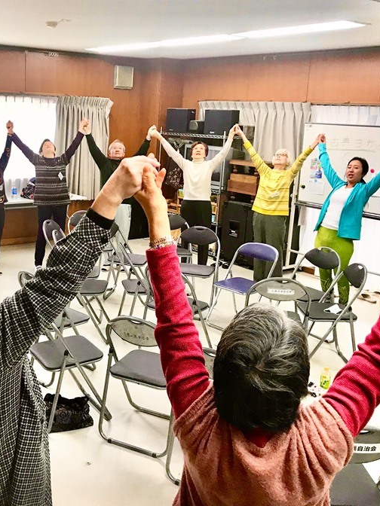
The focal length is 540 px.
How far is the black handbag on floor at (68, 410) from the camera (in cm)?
334.0
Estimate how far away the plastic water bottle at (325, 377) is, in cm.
324.6
